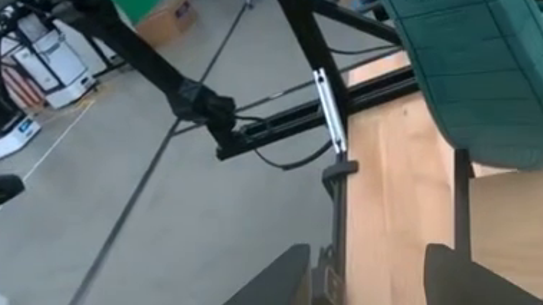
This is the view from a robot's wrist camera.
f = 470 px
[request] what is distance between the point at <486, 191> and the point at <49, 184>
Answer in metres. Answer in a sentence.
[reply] The 3D distance between the point at <486, 191> and the point at <49, 184> comes to 4.37 m.
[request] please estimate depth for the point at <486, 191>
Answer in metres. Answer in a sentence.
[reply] Along the camera's viewing axis, the point at <486, 191> is 0.37 m out.
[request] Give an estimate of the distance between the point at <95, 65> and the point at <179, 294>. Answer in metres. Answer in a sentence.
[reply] The point at <179, 294> lies at a distance from the point at <95, 65> of about 4.58 m.
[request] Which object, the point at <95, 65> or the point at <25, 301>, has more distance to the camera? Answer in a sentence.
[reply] In terms of distance to the camera, between the point at <95, 65> and the point at <25, 301> the larger belongs to the point at <95, 65>.
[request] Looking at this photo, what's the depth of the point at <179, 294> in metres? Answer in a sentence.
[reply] From the viewpoint of this photo, the point at <179, 294> is 2.16 m away.
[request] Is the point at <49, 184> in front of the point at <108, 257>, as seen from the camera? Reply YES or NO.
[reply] NO
